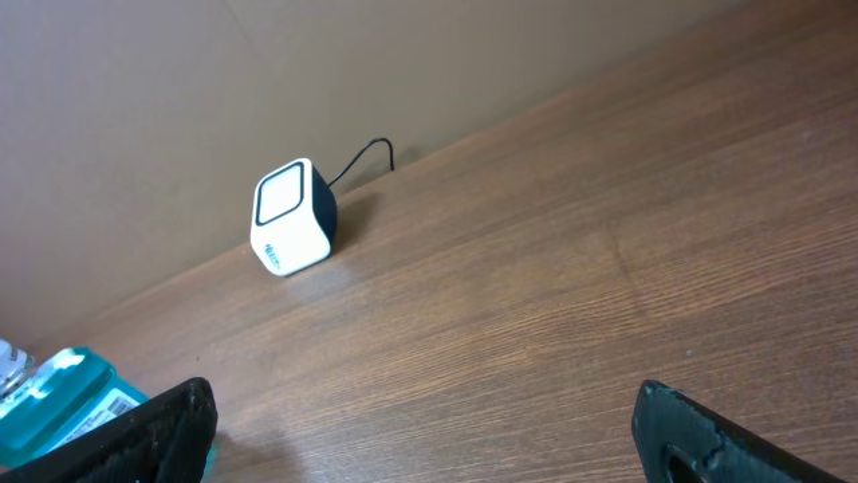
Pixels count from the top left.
Report the depth value at the blue mouthwash bottle. Tell me briefly.
Around 286 mm.
Which way should the end effector shift to line up with the blue mouthwash bottle, left or right? Tell me briefly.
Left, as far as I can tell.
